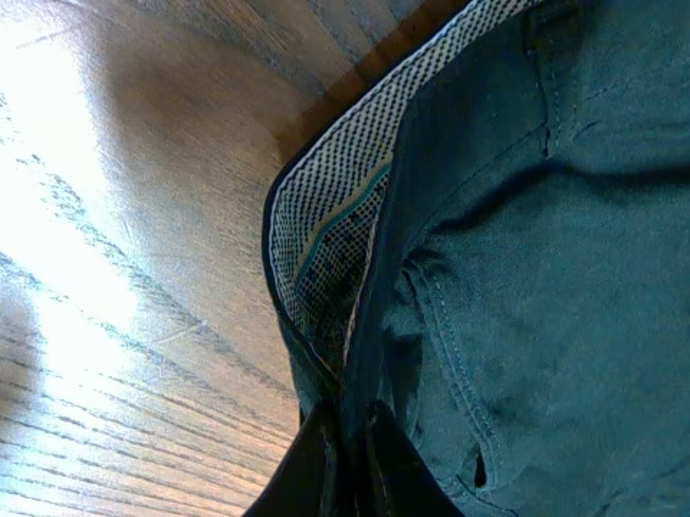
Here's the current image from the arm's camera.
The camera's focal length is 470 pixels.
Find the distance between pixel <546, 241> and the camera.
About 17.6 centimeters.
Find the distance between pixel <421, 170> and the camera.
About 14.3 centimeters.
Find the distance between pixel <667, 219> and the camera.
About 18.6 centimeters.
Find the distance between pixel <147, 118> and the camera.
About 10.4 centimeters.
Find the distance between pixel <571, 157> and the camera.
About 16.4 centimeters.
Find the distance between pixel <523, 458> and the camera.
About 23.2 centimeters.
